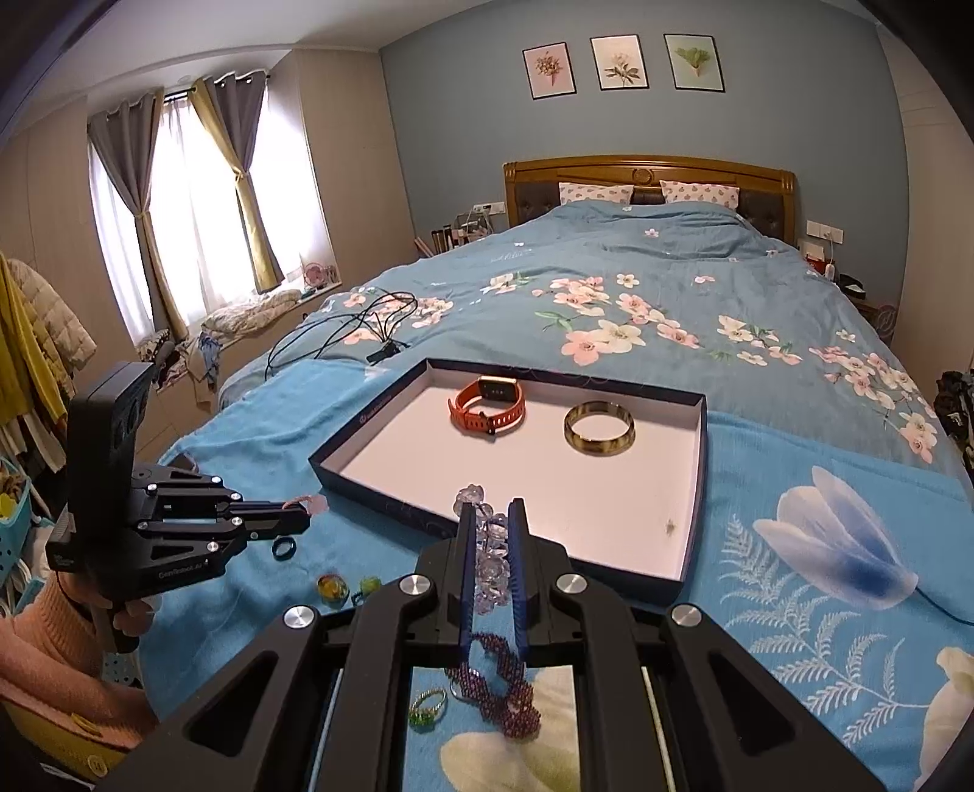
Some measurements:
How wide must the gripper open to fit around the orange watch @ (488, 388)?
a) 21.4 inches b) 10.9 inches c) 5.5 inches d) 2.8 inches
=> d) 2.8 inches
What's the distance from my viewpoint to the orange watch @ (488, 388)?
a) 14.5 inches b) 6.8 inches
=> a) 14.5 inches
